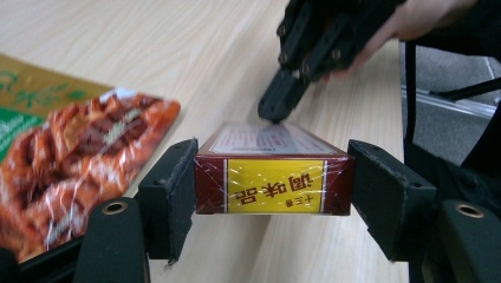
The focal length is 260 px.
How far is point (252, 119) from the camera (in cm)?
23.6
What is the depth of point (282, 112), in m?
0.189
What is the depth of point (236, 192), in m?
0.085
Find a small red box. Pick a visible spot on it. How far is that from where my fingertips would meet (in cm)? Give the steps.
Where the fingertips would meet: pixel (272, 158), depth ≈ 11.4 cm
Small red box: pixel (273, 177), depth ≈ 8.4 cm
Forward = object depth - fingertip depth = 8.4 - 11.4 = -3.0 cm
Right of the fingertips ≈ -0.2 cm
Down from the fingertips ≈ 0.4 cm
Distance = sqrt(forward^2 + right^2 + down^2) = sqrt((-3.0)^2 + (-0.2)^2 + 0.4^2) = 3.0 cm
